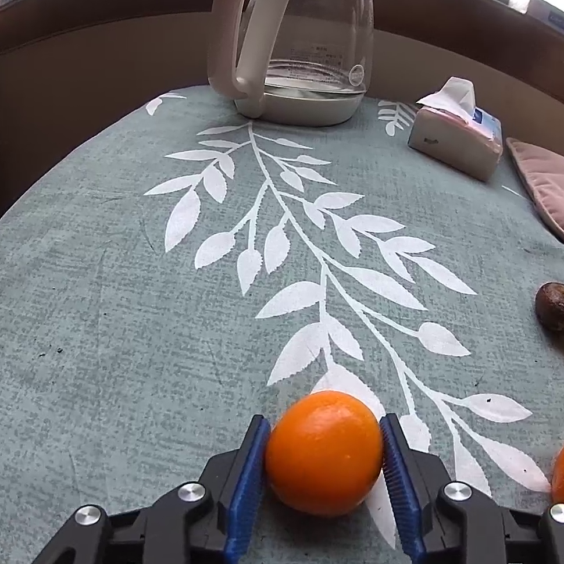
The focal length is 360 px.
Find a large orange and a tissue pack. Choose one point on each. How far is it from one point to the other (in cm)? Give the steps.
Large orange: pixel (325, 452), depth ≈ 9.9 cm
Tissue pack: pixel (456, 131), depth ≈ 29.1 cm
Difference across the image ≈ 26.2 cm
Depth difference = 29.1 − 9.9 = 19.2 cm
Straight-line distance = √(difference across the image² + depth difference²) = √(26.2² + 19.2²) = 32.5 cm
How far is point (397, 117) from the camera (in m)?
0.374
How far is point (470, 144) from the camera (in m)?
0.294
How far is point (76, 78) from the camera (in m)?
0.387
